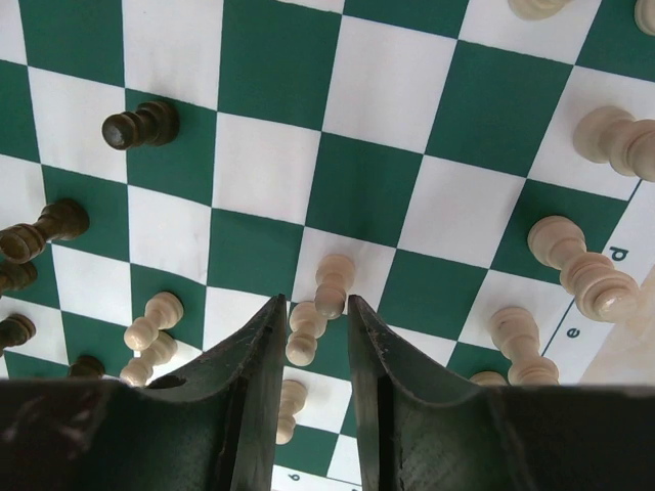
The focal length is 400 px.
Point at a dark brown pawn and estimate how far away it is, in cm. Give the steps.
Pixel: (16, 327)
Endpoints: (5, 319), (19, 344)
Size in pixels = √((19 - 5)² + (344 - 319)²) = 29 px
Actual size ≈ 1.4 cm
Distance = focal length × actual size / size in pixels = 400 × 1.4 / 29 = 19.3 cm
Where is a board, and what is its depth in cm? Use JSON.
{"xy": [390, 133], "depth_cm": 13.9}
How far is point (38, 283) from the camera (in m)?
0.189
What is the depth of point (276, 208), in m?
0.156
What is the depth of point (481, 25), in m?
0.122
